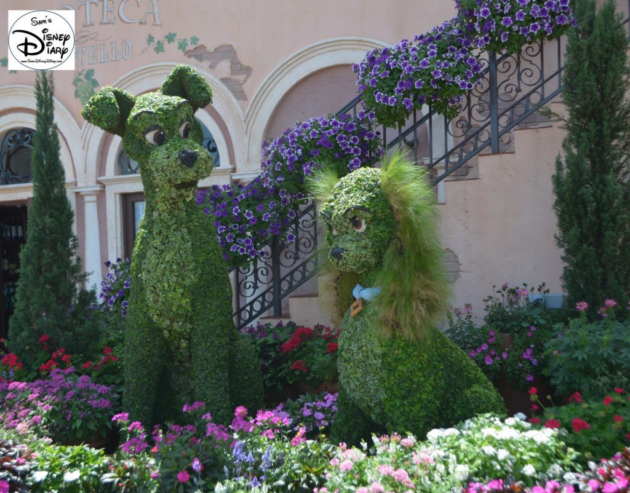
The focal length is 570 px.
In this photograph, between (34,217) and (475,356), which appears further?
(34,217)

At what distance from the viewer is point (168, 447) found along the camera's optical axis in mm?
2676

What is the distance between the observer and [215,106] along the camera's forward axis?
6.99 m

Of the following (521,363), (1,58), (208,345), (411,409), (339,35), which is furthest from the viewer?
(1,58)

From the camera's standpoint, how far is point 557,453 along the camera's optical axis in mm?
2303

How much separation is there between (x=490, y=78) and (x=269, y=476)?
12.5ft

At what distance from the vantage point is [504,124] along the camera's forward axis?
583 cm

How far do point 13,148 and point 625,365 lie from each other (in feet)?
26.6

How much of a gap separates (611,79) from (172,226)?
3.20 metres

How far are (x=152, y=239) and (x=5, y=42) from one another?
652 cm

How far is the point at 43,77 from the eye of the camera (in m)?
5.04

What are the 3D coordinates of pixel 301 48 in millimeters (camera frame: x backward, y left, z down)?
(-6594, 152, -2280)

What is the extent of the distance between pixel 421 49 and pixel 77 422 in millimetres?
3793

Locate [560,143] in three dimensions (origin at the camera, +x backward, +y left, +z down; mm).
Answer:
(-4617, -1979, -832)

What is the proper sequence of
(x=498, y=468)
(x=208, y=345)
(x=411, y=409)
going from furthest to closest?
(x=208, y=345)
(x=411, y=409)
(x=498, y=468)

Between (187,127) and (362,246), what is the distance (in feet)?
4.39

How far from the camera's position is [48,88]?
504 centimetres

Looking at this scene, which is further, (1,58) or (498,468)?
(1,58)

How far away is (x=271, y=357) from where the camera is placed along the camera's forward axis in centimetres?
443

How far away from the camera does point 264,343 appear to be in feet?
14.8

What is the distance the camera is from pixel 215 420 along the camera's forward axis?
3.03 m

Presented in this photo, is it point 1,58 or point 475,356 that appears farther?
point 1,58

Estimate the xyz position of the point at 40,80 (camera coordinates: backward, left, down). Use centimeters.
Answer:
(-511, 245, -148)
